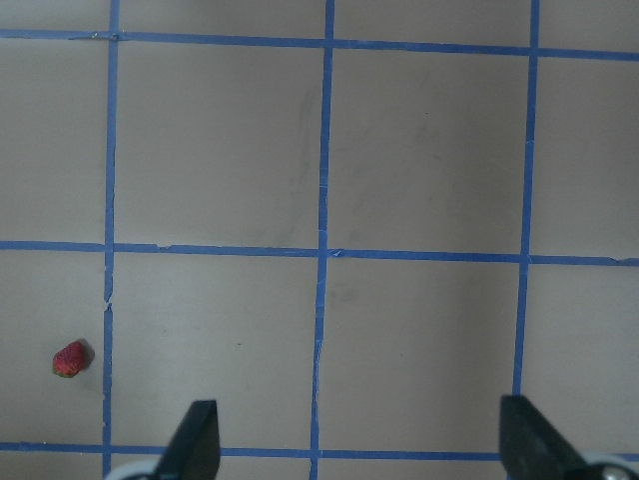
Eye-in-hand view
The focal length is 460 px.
Input: Distance from camera to point (427, 52): does it exceed 0.3 meters?
Output: Yep.
Input: What's the distance to point (23, 215) from the camera position?
Output: 0.520 meters.
Input: Is point (521, 456) set back farther from the camera than point (72, 53)?
Output: Nope.
